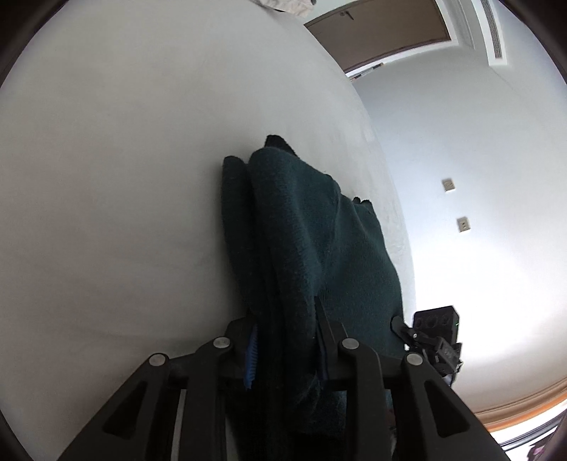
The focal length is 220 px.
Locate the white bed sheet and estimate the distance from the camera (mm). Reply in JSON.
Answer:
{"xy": [106, 176], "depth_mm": 74}

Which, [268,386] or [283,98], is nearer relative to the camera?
[268,386]

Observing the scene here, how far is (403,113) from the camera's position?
6.162 feet

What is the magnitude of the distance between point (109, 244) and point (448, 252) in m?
2.082

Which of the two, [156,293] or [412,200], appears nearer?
[156,293]

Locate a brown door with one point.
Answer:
[382,31]

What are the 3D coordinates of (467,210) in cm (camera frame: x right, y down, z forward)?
(160.9, -30.7, 141.5)

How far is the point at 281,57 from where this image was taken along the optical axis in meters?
0.288

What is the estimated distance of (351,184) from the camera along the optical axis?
0.352 metres

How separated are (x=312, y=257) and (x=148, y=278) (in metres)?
0.087

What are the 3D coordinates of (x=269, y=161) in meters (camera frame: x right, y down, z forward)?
(-0.010, -0.050, 0.124)

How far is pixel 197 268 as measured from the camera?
108 millimetres

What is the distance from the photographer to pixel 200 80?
13.2 centimetres

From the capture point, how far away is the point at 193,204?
114 millimetres

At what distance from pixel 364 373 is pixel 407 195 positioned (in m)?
2.118

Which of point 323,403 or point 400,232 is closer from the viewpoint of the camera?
point 323,403

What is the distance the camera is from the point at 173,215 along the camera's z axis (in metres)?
0.102

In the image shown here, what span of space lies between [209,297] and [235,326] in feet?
0.084

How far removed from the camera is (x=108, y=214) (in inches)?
2.91

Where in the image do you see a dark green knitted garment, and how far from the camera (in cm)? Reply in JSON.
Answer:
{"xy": [312, 227], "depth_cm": 13.8}
